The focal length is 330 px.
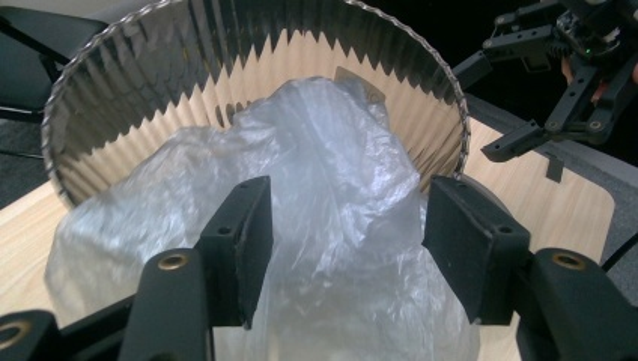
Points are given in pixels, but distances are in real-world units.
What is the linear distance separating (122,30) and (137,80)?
30mm

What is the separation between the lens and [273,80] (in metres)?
0.267

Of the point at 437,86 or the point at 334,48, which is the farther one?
the point at 334,48

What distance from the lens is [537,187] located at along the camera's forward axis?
0.464 m

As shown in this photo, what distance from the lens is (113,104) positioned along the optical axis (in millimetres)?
196

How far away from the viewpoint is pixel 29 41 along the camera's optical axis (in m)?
0.694

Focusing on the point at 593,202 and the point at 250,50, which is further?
the point at 593,202

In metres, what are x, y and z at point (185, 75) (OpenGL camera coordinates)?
(-0.096, 0.076, -0.234)

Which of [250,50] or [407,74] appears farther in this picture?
[250,50]

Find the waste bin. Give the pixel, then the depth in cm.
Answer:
(134, 83), 20.7 cm

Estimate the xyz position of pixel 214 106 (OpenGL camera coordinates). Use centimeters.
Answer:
(-8.4, 6.0, -26.0)

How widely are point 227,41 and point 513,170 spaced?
17.05 inches

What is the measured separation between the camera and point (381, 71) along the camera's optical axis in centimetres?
23.6

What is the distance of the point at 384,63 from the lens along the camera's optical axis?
23.2 centimetres

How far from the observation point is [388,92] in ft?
0.782

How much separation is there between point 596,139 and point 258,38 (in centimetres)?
24.4

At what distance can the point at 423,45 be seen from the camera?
0.661ft

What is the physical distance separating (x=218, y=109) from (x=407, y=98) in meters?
0.146

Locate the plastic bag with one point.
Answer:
(331, 196)
